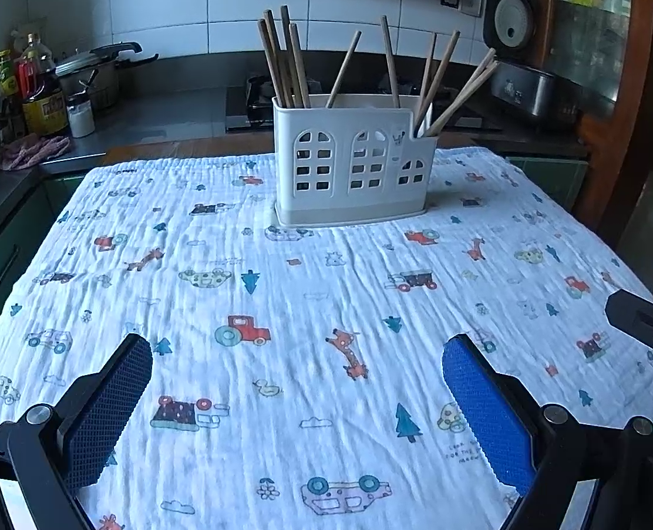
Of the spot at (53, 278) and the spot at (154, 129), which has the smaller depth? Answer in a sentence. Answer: It's the spot at (53, 278).
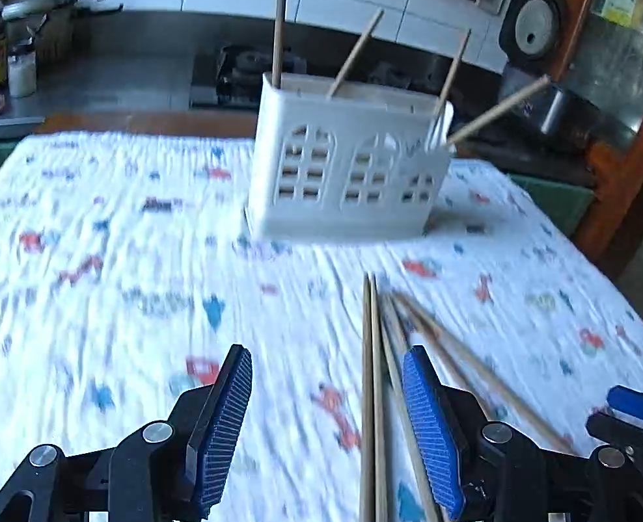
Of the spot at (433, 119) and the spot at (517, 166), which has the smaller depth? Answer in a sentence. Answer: It's the spot at (433, 119).
